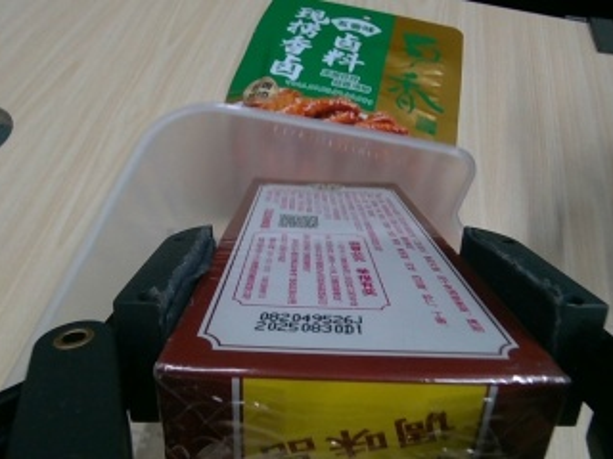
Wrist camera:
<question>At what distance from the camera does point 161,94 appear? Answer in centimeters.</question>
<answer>28.8</answer>
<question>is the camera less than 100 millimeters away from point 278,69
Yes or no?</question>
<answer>No</answer>
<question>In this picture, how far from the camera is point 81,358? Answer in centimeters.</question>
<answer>6.0</answer>
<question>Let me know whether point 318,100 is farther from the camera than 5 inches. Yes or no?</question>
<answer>Yes</answer>
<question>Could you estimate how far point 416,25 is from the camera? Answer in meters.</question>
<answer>0.343</answer>
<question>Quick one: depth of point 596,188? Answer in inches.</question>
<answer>10.7</answer>
